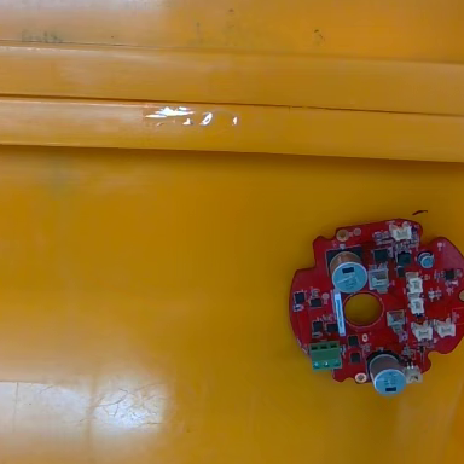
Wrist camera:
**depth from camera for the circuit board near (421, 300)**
0.232 metres

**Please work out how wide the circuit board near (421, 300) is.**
0.084 metres

